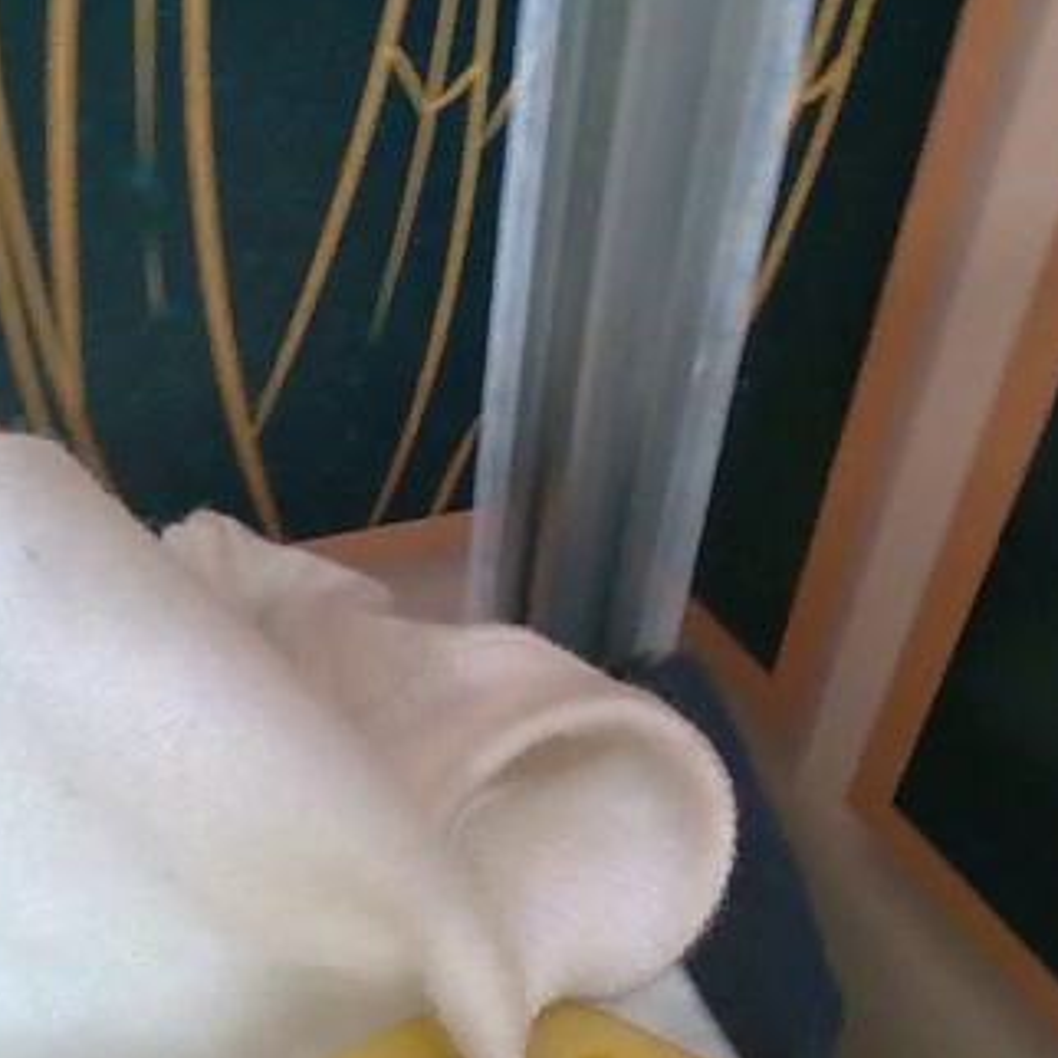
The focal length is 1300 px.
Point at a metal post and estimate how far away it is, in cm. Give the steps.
Location: (655, 205)
Edge pixels: (504, 187), (764, 242)
Span in pixels = √((764 - 504)² + (242 - 187)²) = 266 px
Real span ≈ 5.7 cm
Distance from the camera = focal length × real span / span in pixels = 1300 × 5.7 / 266 = 27.9 cm
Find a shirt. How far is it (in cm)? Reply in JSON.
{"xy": [83, 862], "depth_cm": 11.3}
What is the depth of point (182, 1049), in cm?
11.3
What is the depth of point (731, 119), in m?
0.25
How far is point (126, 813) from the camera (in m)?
0.11
